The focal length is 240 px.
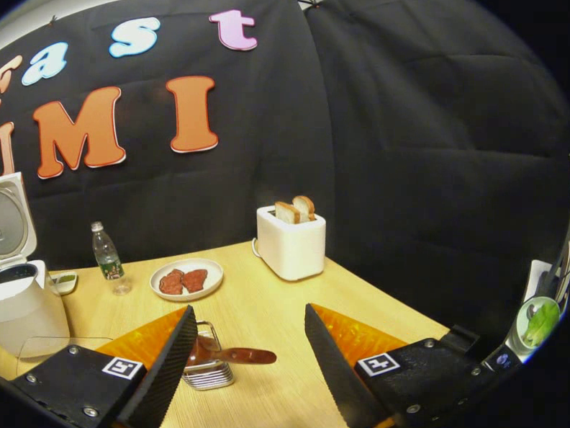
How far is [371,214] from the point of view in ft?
2.78

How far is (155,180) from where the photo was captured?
26.15 inches

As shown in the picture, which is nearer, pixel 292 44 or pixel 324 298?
pixel 324 298

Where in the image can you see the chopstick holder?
(208, 367)

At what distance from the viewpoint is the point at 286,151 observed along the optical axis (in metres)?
0.84

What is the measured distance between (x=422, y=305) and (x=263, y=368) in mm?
711

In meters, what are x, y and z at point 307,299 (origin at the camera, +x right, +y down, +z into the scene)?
(0.055, 0.210, 0.474)

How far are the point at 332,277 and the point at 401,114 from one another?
2.089 feet

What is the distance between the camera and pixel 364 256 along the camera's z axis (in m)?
0.90

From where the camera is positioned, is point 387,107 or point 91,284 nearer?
point 91,284

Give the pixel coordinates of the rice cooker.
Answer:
(15,306)

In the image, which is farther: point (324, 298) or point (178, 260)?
point (178, 260)

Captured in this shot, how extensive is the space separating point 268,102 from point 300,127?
0.17m

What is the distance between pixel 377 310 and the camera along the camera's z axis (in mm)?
414

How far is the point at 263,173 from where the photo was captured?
2.718ft

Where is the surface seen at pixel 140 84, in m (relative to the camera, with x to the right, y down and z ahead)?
(-0.453, -0.485, 0.534)

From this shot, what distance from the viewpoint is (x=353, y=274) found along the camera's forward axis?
1.815 feet

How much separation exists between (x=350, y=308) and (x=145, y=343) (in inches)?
16.78

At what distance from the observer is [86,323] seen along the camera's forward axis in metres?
0.32
